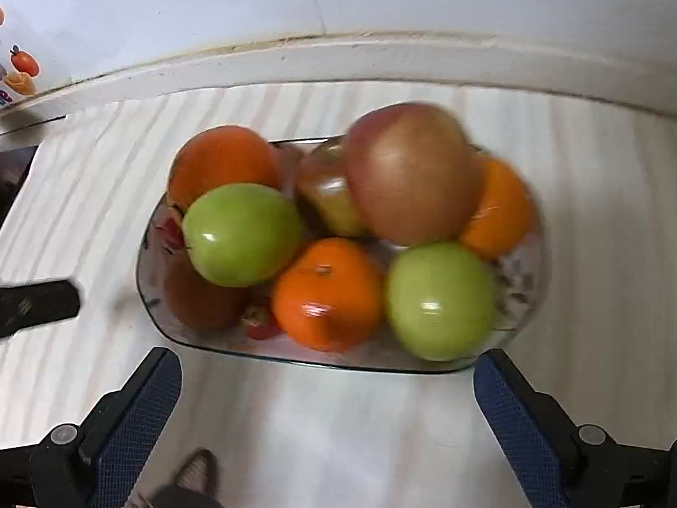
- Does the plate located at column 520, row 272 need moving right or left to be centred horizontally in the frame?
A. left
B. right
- A. left
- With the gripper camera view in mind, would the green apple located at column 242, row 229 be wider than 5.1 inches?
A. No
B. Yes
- A. No
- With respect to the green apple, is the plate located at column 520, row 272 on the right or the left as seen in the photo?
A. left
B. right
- B. right
